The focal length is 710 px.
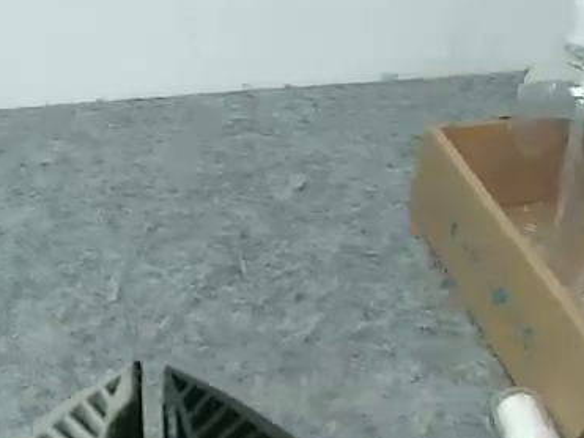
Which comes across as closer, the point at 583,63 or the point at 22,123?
the point at 583,63

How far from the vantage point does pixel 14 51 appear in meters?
0.431

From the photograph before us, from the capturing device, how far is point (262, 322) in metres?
0.309

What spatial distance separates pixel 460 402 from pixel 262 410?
7.8cm

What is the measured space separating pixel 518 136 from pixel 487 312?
8.0cm

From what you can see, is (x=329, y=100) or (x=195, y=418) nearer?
(x=195, y=418)

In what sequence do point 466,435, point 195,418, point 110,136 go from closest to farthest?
point 195,418 < point 466,435 < point 110,136

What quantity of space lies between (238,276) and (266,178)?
0.280 ft

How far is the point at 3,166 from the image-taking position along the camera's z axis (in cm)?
39.4

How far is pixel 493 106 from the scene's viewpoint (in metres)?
0.485

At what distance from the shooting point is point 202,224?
1.191 feet

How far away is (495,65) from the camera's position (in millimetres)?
525

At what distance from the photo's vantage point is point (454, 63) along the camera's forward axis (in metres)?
0.516

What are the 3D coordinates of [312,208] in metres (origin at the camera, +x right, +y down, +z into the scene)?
(0.011, -0.005, 0.380)

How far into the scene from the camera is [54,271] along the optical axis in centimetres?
32.7

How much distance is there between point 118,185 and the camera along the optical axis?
38.6 cm

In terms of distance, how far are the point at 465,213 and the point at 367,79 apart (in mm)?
210

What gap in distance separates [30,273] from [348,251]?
154 millimetres

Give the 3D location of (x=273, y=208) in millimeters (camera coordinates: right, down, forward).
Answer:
(-10, -5, 378)

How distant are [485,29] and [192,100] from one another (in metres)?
0.205

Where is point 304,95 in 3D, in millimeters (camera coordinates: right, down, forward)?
(8, -82, 483)

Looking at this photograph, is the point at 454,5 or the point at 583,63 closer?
the point at 583,63

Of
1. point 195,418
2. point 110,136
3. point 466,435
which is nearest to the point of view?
point 195,418
